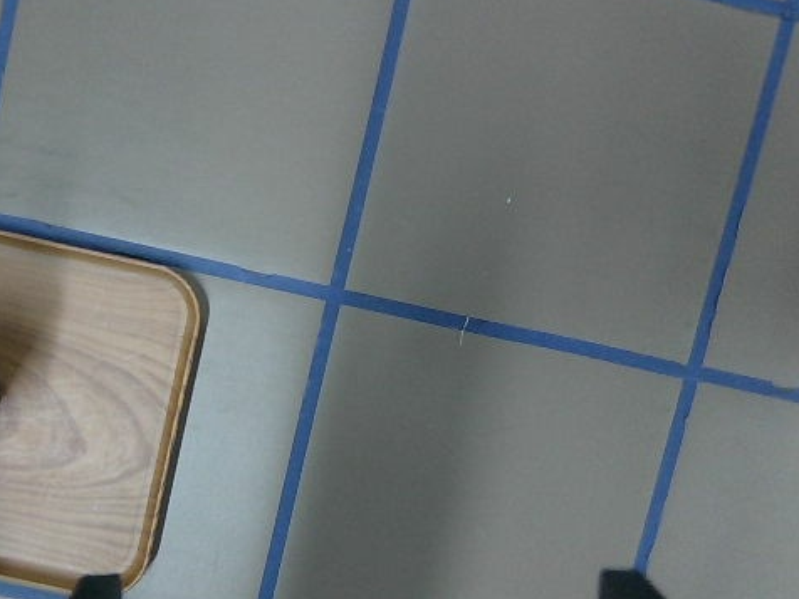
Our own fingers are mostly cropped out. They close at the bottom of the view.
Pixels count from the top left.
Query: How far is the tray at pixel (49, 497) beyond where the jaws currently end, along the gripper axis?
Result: roughly 35cm
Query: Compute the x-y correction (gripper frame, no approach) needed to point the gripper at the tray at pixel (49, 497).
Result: left: 18cm / down: 10cm
